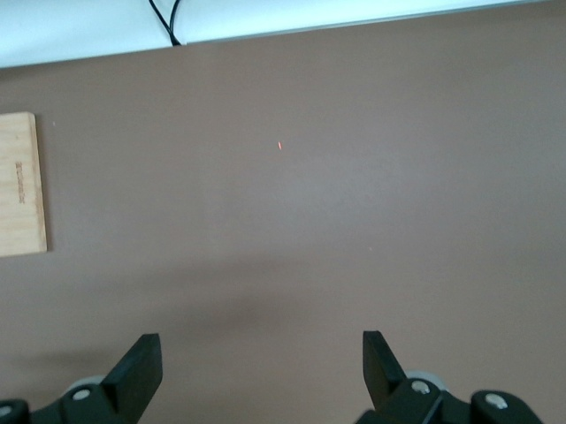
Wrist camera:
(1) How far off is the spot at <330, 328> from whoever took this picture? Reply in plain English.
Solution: Close to 0.568 meters.
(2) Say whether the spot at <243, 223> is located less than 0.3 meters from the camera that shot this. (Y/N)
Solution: N
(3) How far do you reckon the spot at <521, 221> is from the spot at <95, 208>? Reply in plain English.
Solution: About 0.719 meters, straight-line.
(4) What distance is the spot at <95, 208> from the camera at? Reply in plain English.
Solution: The depth is 0.581 meters.
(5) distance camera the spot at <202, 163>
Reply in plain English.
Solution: It's about 0.579 meters away.
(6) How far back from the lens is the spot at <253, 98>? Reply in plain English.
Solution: Roughly 0.580 meters.
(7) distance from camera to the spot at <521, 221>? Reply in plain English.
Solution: Depth: 0.566 meters.
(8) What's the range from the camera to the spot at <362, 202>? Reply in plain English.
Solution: Looks like 0.572 meters.
